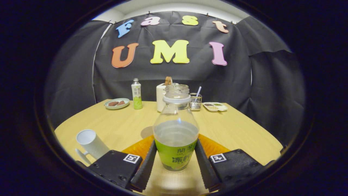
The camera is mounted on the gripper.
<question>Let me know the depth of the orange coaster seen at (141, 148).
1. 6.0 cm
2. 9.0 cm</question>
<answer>2. 9.0 cm</answer>
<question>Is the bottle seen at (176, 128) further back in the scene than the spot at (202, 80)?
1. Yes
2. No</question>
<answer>2. No</answer>
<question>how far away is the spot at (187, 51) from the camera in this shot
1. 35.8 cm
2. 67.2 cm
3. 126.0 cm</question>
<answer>2. 67.2 cm</answer>
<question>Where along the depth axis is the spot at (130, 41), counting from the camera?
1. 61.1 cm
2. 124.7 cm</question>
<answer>1. 61.1 cm</answer>
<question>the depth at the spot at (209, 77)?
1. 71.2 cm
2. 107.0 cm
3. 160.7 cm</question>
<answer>1. 71.2 cm</answer>
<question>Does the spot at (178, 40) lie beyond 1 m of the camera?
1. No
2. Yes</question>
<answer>1. No</answer>
